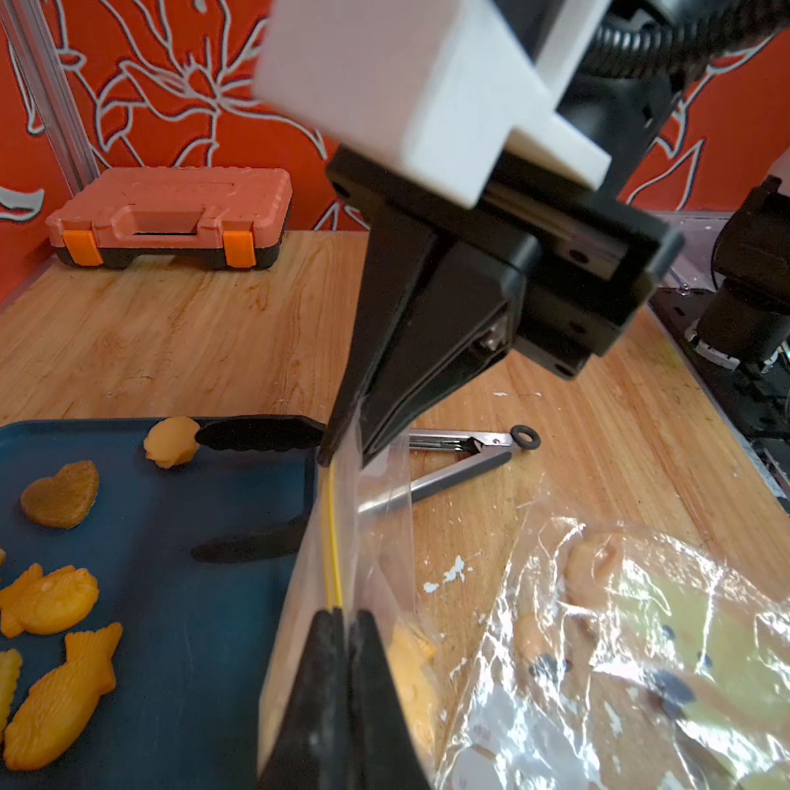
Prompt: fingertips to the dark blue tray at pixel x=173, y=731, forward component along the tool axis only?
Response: 62 mm or so.

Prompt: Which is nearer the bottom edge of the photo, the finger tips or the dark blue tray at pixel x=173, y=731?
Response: The dark blue tray at pixel x=173, y=731 is closer to the bottom edge than the finger tips.

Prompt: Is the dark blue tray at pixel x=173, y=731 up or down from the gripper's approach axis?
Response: The gripper should go down.

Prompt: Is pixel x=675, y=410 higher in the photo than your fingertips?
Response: Yes.

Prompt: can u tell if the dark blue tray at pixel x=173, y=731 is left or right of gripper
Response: The dark blue tray at pixel x=173, y=731? left.

